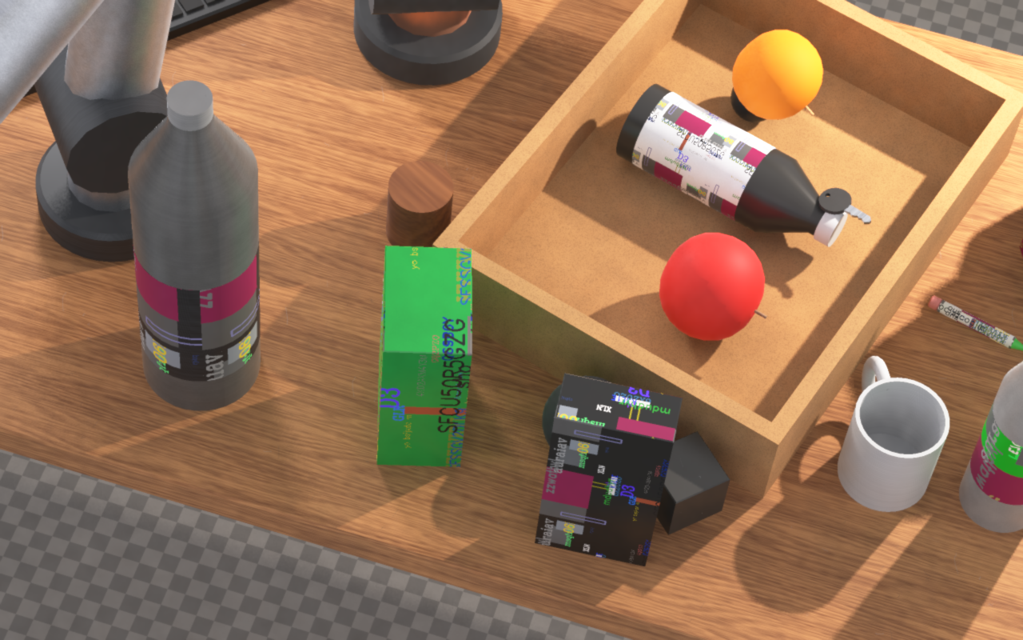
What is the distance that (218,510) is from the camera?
6.358 ft

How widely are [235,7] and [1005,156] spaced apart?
2.101 feet

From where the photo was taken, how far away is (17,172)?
2.073m

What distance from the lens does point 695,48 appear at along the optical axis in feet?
7.192

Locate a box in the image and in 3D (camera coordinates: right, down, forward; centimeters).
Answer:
(607, 469), at (6.6, 10.2, 181.5)

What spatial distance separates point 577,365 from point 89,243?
38.4cm

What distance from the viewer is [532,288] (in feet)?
6.407

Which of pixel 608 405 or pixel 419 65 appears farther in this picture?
pixel 419 65

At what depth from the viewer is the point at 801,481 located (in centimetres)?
196.2

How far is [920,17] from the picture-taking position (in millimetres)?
3484

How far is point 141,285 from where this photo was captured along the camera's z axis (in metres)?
1.863

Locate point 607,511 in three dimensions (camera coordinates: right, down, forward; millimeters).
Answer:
(68, 135, 1860)

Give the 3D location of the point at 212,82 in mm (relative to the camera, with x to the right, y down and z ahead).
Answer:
(-243, -193, 2139)

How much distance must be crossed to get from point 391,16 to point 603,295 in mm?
301

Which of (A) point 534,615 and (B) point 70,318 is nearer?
(B) point 70,318

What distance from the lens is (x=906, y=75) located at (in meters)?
2.137

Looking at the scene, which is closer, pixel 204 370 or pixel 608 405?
pixel 608 405

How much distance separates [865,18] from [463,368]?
51.2 centimetres
